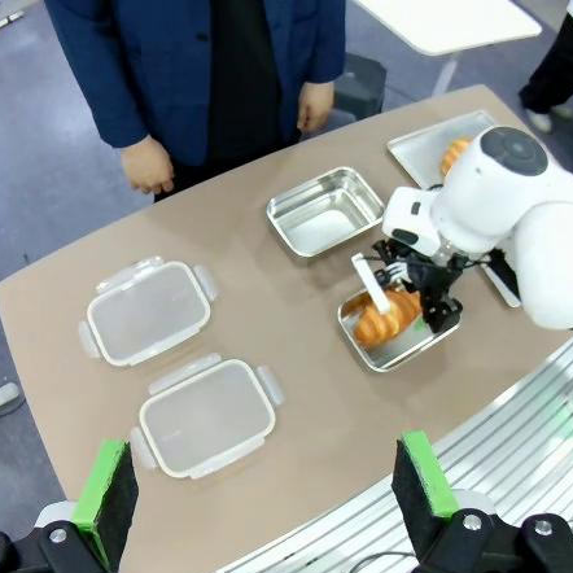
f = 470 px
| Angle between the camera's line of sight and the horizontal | 65° |
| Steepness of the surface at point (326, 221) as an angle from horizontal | 3° |
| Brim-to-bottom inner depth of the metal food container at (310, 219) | 5cm |
